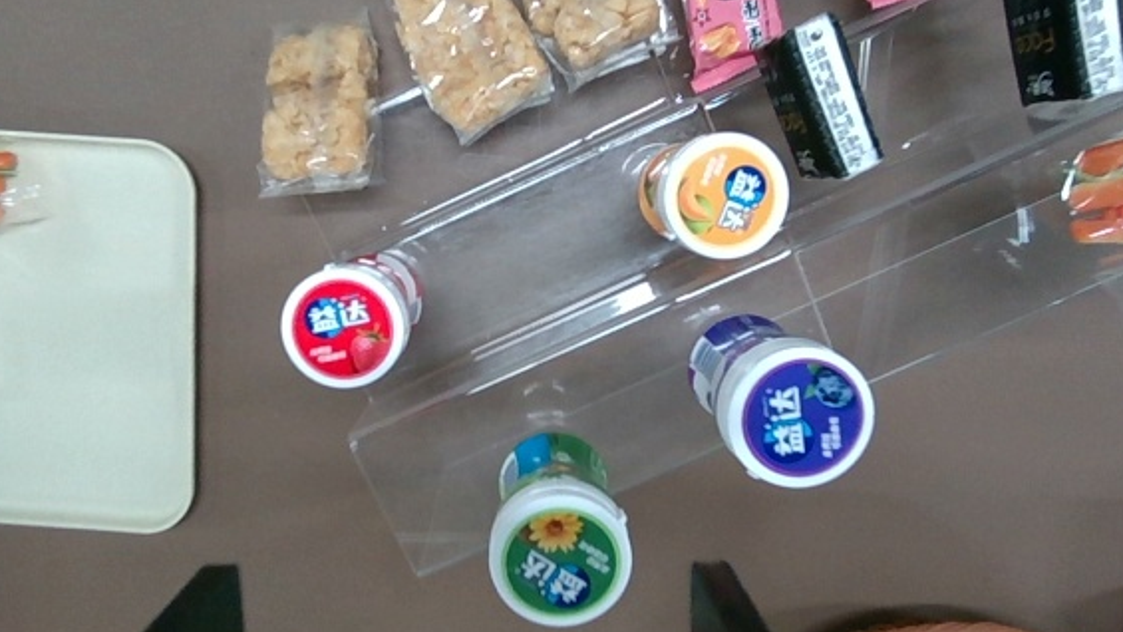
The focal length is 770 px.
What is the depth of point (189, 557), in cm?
53.7
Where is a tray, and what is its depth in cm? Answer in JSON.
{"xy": [78, 436], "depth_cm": 52.2}
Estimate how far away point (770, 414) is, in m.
0.281
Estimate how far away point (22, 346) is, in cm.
51.4
